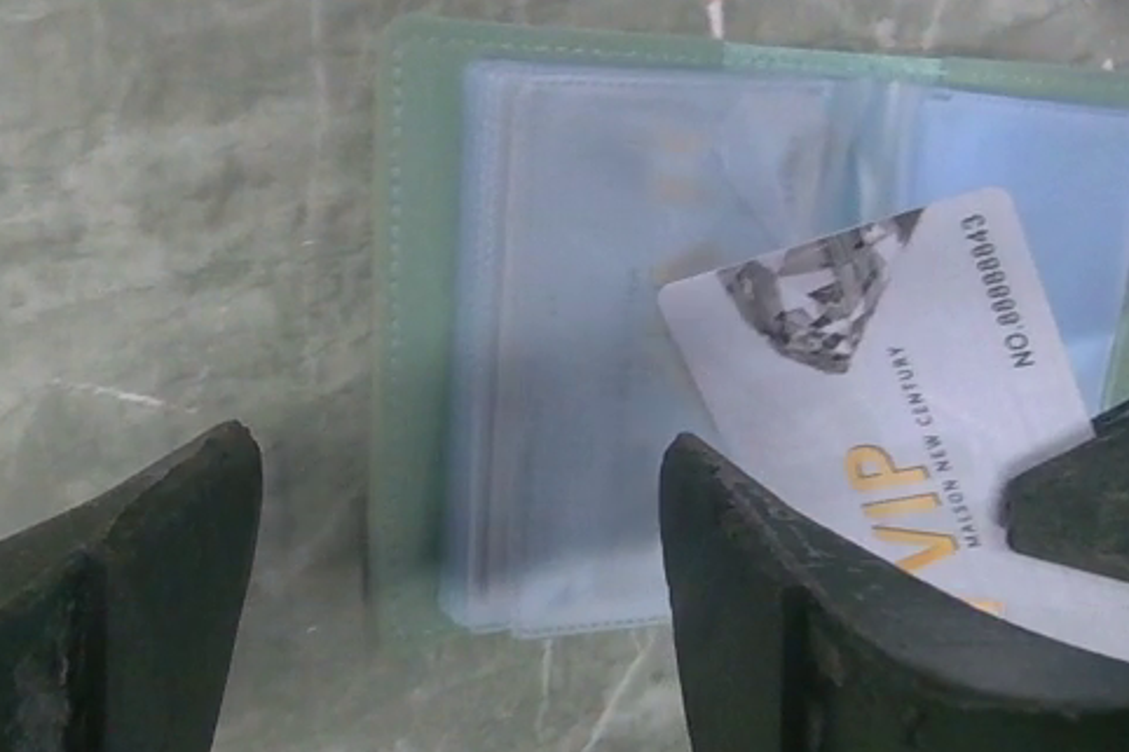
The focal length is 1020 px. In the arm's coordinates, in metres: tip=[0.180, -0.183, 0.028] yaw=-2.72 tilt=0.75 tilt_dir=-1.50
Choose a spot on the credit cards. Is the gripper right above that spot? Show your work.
Credit cards: pixel (893, 394)
Spot straight below the gripper: (420, 404)
Offset right in the image ≈ 0.065 m
Offset up in the image ≈ 0.006 m
Image right, in the arm's axes = (cos(yaw), sin(yaw)) = (cos(-2.72), sin(-2.72)) = (-0.912, -0.409)
Image up, in the arm's axes = (-sin(yaw), cos(yaw)) = (0.409, -0.912)
Move = offset right * image right + offset up * image up = 0.065 * (-0.912, -0.409) + 0.006 * (0.409, -0.912) = (-0.057, -0.032) m
New position = tip + move = (0.180, -0.183) + (-0.057, -0.032) = (0.123, -0.215) m
Distance to move = sqrt((-0.057)^2 + (-0.032)^2) = 0.065 m
Lined up (within 0.02 m)? 0.065 >= 0.02, so no
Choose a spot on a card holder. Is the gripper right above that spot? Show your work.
Card holder: pixel (563, 298)
Spot straight below the gripper: (420, 404)
Offset right in the image ≈ 0.024 m
Offset up in the image ≈ 0.018 m
Image right, in the arm's axes = (cos(yaw), sin(yaw)) = (cos(-2.72), sin(-2.72)) = (-0.912, -0.409)
Image up, in the arm's axes = (-sin(yaw), cos(yaw)) = (0.409, -0.912)
Move = offset right * image right + offset up * image up = 0.024 * (-0.912, -0.409) + 0.018 * (0.409, -0.912) = (-0.015, -0.026) m
New position = tip + move = (0.180, -0.183) + (-0.015, -0.026) = (0.165, -0.209) m
Distance to move = sqrt((-0.015)^2 + (-0.026)^2) = 0.030 m
Lined up (within 0.02 m)? 0.030 >= 0.02, so no
